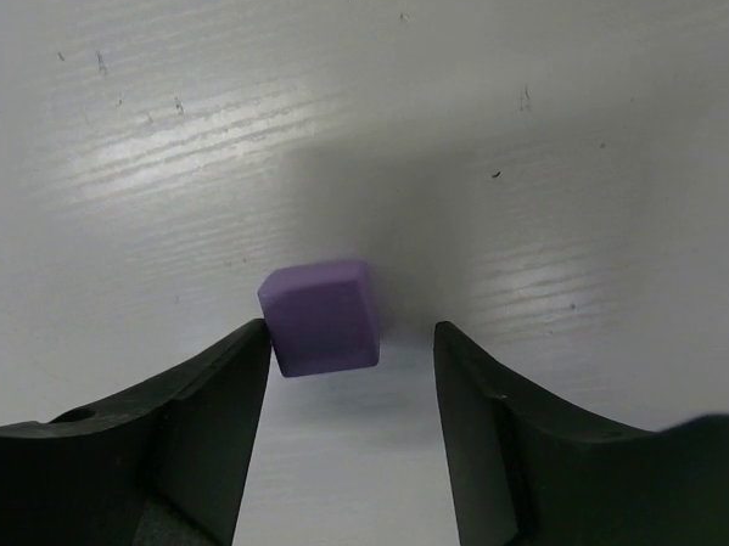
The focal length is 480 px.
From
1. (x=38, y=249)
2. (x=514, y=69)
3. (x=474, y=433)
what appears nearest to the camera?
(x=474, y=433)

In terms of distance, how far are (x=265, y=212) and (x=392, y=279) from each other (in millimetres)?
42

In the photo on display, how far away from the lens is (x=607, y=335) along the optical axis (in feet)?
0.477

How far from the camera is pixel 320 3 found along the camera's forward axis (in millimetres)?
119

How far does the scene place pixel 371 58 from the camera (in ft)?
0.402

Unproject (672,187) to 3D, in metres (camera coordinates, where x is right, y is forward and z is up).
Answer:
(0.084, 0.128, 0.023)

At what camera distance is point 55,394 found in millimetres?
170

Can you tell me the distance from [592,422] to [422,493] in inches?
4.62

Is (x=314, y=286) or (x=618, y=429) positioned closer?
(x=618, y=429)

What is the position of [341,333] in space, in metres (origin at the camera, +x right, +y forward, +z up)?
(-0.006, 0.133, -0.017)

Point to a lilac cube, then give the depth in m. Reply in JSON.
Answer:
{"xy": [321, 315], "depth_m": 0.131}

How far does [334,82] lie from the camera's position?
125 mm

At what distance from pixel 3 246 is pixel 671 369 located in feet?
0.703

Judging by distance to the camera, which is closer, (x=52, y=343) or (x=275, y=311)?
(x=275, y=311)

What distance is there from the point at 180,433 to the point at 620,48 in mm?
131

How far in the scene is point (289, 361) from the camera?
0.452 feet

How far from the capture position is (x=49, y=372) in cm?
16.7

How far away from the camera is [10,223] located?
147 mm
